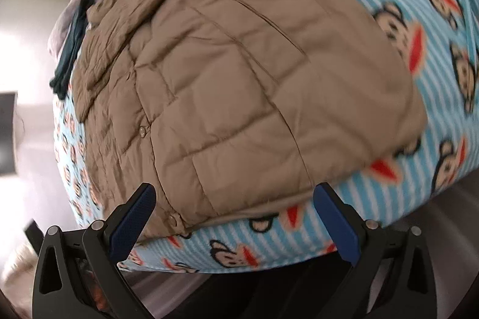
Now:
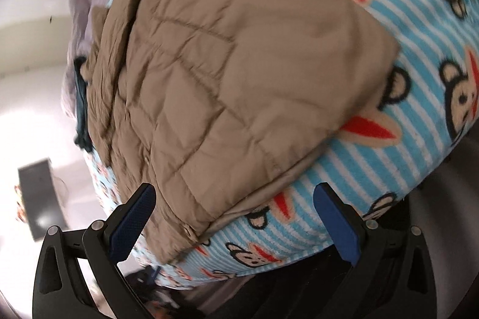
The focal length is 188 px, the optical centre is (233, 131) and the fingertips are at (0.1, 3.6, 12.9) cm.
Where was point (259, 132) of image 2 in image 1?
[305, 146]
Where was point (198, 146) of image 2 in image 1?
[227, 138]
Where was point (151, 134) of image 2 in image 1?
[162, 106]
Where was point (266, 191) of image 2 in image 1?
[291, 200]
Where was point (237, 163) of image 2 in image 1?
[272, 168]
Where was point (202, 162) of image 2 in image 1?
[228, 156]
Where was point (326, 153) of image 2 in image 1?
[347, 179]
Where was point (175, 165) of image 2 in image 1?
[188, 149]
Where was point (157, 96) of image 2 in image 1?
[190, 69]
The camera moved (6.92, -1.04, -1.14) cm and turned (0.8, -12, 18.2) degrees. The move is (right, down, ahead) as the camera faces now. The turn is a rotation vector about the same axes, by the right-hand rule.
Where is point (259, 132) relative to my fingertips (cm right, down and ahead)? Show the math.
Match in image 1: (305, 146)
Lens distortion: small
With the camera's turn undone = (305, 146) rotated by (-0.8, 12, -18.2) degrees = (356, 118)
Parallax in x = 356 - 259 = 97 px
Pixels from centre = 356 - 233 = 123 px
Depth = (focal length * move right - pixels from centre * move ahead) / parallax = (188 * 6.92 - 123 * (-1.14)) / 97 = (1300.96 - (-140.22)) / 97 = 1441.18 / 97 = 14.9 cm
Right of the camera = (x - centre x) * depth / focal length = (259 - 233) * 14.9 / 188 = 2.1 cm
Down from the camera = (y - centre y) * depth / focal length = (132 - 131) * 14.9 / 188 = 0.1 cm
From the fingertips = (right, down, depth) - fingertips = (2.1, 0.1, 14.9) - (0.1, 3.6, 12.9) = (2.0, -3.5, 2.0) cm
Between the fingers? no
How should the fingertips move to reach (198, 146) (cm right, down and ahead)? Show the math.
Match in image 1: (227, 138)
Lens distortion: small
With the camera's turn undone = (227, 138) rotated by (-0.8, 12, -18.2) degrees = (269, 136)
Parallax in x = 269 - 198 = 71 px
Pixels from centre = 269 - 233 = 36 px
Depth = (focal length * move right - pixels from centre * move ahead) / parallax = (188 * 6.92 - 36 * (-1.14)) / 71 = (1300.96 - (-41.04)) / 71 = 1342 / 71 = 18.9 cm
Right of the camera = (x - centre x) * depth / focal length = (198 - 233) * 18.9 / 188 = -3.5 cm
Down from the camera = (y - centre y) * depth / focal length = (146 - 131) * 18.9 / 188 = 1.5 cm
From the fingertips = (right, down, depth) - fingertips = (-3.5, 1.5, 18.9) - (0.1, 3.6, 12.9) = (-3.6, -2.1, 6.0) cm
Between the fingers? no
